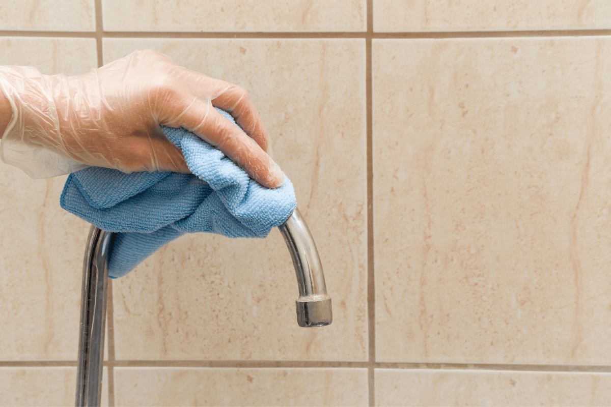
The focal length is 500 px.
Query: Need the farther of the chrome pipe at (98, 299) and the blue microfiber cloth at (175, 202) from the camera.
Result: the chrome pipe
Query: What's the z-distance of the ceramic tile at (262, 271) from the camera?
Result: about 44.4 cm
